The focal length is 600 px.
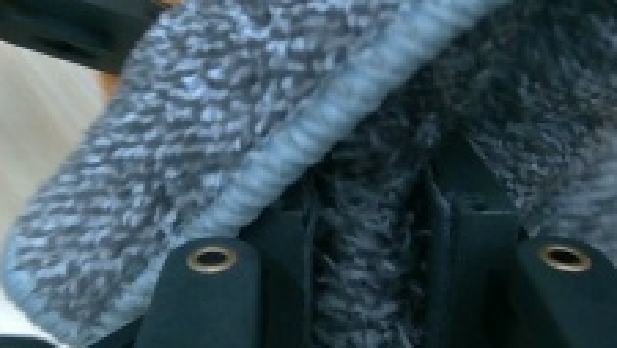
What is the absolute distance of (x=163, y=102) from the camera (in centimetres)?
7.3

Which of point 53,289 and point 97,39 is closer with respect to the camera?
point 53,289

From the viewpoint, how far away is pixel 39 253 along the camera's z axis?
0.08 meters

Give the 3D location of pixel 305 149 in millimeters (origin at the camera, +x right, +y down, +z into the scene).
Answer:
(0, -3, 70)

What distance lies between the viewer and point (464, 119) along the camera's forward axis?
9.2cm

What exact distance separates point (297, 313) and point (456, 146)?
1.37 inches

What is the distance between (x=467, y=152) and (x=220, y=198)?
0.125ft

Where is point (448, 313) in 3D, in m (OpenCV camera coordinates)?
(0.018, 0.018, 0.079)

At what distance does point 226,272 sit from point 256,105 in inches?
0.78

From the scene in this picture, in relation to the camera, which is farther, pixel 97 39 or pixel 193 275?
pixel 97 39

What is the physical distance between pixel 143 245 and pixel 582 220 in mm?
72

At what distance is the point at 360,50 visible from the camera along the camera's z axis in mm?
67

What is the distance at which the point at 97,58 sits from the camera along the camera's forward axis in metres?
0.14

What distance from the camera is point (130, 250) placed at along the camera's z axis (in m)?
0.08

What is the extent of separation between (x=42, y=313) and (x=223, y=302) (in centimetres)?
3.4

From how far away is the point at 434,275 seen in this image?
8.3 centimetres

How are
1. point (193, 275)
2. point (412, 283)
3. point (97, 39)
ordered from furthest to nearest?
point (97, 39), point (412, 283), point (193, 275)

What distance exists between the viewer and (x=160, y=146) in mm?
74

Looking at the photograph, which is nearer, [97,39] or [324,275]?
[324,275]

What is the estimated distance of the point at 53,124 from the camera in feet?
0.73

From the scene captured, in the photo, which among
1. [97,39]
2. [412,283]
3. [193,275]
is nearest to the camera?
[193,275]

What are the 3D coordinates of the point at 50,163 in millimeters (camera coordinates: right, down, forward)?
(-94, -4, 218)

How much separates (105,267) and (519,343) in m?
0.05
